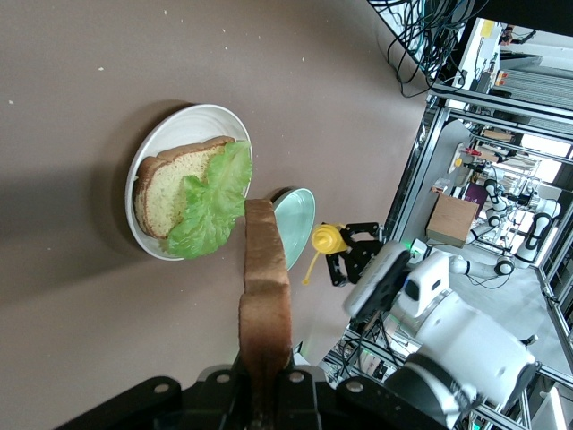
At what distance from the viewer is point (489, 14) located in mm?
1043

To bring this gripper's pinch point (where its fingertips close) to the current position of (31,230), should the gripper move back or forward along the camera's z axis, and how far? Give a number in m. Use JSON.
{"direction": "forward", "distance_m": 0.144}

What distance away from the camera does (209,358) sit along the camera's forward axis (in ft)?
2.207

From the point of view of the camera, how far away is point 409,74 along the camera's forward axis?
1.091 m

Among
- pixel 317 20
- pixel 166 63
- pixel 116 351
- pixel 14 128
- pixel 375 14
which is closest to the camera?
pixel 14 128

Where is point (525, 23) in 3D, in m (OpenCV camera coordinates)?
(0.685, -0.568, 1.001)

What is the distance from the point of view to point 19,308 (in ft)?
1.063

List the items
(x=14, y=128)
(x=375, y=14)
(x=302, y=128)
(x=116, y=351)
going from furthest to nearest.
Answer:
(x=375, y=14) → (x=302, y=128) → (x=116, y=351) → (x=14, y=128)

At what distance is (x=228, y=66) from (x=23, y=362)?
397 millimetres

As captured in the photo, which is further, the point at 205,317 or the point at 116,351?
the point at 205,317

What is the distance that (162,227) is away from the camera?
407 millimetres

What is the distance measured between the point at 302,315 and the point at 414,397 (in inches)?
27.77

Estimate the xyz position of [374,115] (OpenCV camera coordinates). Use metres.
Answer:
(0.236, -0.287, 0.957)

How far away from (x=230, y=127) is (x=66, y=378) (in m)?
0.361

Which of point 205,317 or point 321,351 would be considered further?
point 321,351

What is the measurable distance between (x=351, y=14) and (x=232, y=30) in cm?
33.0

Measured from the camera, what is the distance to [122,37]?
1.024 ft

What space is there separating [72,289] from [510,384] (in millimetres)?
472

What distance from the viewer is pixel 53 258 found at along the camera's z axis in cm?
33.4

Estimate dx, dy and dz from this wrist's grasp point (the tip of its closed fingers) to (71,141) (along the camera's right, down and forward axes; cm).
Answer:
(-18.6, -13.1, 14.5)

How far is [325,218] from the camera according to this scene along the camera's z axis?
36.40 inches

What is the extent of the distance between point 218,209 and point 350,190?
63.2cm

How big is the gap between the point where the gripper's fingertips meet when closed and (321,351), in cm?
141.6

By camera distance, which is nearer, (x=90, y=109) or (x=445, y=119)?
(x=90, y=109)

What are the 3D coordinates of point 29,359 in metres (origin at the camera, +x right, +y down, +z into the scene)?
(-0.266, 0.144, 0.353)

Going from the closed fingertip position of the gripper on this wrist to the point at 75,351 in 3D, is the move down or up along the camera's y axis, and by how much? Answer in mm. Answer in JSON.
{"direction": "down", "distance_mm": 91}

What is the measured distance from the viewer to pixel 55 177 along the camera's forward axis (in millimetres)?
309
